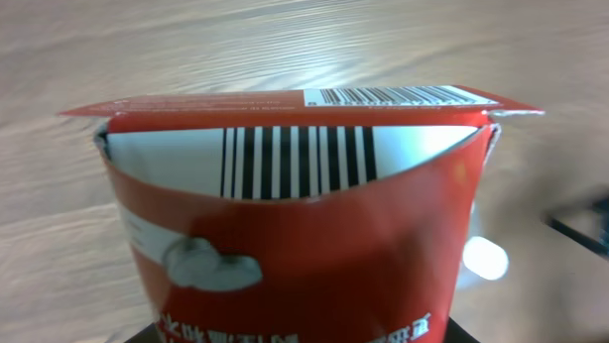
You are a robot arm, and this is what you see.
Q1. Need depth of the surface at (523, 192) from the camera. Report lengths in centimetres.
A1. It's roughly 47.9 cm from the lens.

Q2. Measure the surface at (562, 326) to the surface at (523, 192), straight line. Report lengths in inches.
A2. It comes to 8.6 in.

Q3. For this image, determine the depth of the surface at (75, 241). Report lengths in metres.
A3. Roughly 0.398 m from the viewpoint.

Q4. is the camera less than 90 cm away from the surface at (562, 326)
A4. Yes.

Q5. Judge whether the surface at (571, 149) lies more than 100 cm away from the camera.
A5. No.

